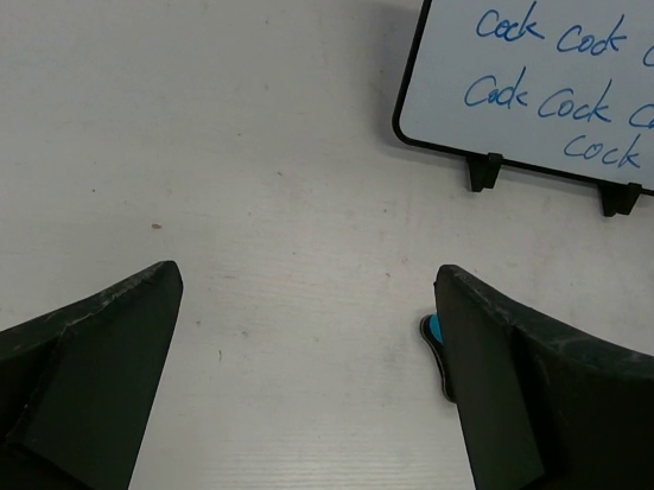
If this photo were flipped vertically, which side would the blue writing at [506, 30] be on, right or left? -> Right
If the image were mirrored left to right before planning, on which side, left or right, would the blue writing appear? -> Left
